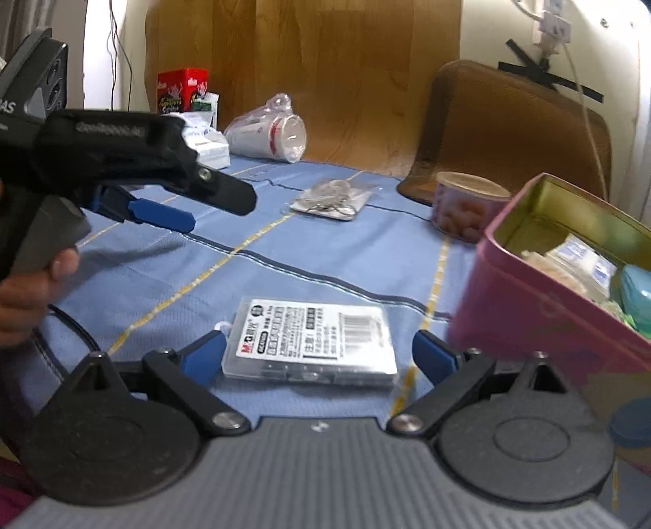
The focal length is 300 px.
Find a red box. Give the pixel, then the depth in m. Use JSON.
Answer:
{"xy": [181, 90], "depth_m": 0.488}

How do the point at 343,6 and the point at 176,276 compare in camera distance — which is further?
the point at 343,6

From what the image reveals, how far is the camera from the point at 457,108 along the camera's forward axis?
1.389ft

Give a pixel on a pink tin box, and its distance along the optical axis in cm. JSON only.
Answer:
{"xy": [541, 322], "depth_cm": 11.4}

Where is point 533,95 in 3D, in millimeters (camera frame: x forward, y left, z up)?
(355, -364, 281)

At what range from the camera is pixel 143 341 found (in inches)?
5.92

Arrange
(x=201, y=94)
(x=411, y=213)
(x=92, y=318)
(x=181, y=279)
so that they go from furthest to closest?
(x=201, y=94), (x=411, y=213), (x=181, y=279), (x=92, y=318)

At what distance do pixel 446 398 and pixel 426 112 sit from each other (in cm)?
53.5

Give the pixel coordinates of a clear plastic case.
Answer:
[311, 340]

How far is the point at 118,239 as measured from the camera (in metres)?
0.24

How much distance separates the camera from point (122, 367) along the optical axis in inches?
2.98

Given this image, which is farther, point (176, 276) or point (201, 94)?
point (201, 94)

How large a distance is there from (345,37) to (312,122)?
7.42 inches

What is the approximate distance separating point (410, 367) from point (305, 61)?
0.57m

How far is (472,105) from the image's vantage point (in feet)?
1.34

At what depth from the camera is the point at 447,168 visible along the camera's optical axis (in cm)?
46.7

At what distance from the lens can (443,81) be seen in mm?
423

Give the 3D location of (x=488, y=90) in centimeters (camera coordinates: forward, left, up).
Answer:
(38.7, -28.5, 28.5)

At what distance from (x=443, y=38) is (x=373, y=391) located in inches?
21.85

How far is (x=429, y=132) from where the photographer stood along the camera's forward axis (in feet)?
1.56
